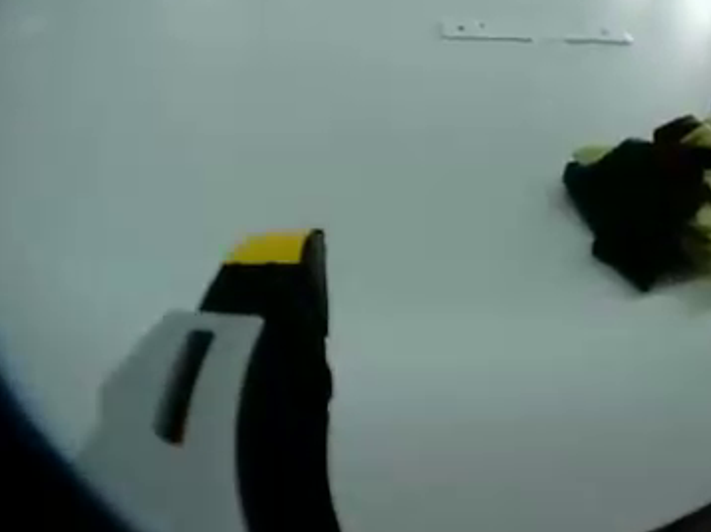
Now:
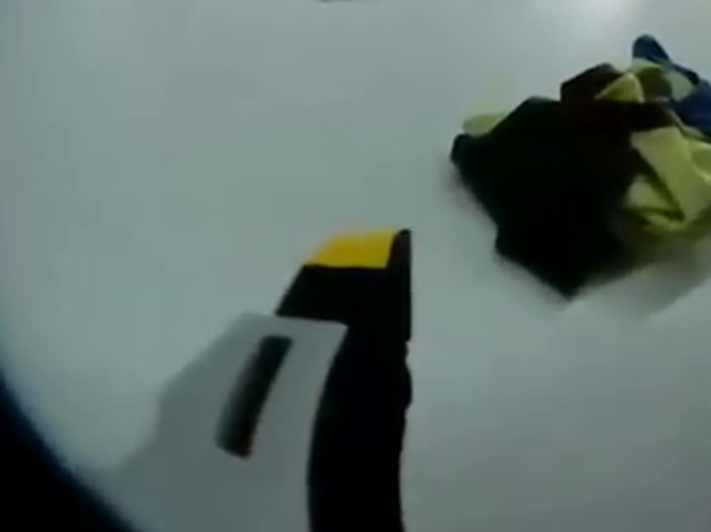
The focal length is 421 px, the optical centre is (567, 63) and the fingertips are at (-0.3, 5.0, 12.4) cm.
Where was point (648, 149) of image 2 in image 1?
out of view
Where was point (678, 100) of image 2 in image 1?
out of view
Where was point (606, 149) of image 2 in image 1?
[684, 182]
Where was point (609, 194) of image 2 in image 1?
[682, 216]
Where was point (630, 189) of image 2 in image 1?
[698, 213]
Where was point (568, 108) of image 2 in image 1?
[659, 148]
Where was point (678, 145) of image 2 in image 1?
out of view
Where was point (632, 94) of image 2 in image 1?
[708, 140]
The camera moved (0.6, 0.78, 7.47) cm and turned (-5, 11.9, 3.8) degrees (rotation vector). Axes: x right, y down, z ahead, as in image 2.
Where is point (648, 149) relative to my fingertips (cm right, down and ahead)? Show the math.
Same point in image 1: out of view, so can't triangulate
Estimated depth ≈ 23.7 cm
Right of the camera ≈ 4.7 cm
Down from the camera ≈ 5.0 cm
Offset = (right, down, depth) - fingertips = (4.7, 5.0, 23.7) - (-0.3, 5.0, 12.4) = (5.0, 0.0, 11.3) cm
Would closing now pinch that exact spot? no
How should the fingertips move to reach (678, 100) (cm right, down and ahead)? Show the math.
Same point in image 1: out of view, so can't triangulate
Estimated depth ≈ 30.1 cm
Right of the camera ≈ 8.1 cm
Down from the camera ≈ 2.7 cm
Offset = (right, down, depth) - fingertips = (8.1, 2.7, 30.1) - (-0.3, 5.0, 12.4) = (8.4, -2.3, 17.7) cm
Would closing now pinch that exact spot? no
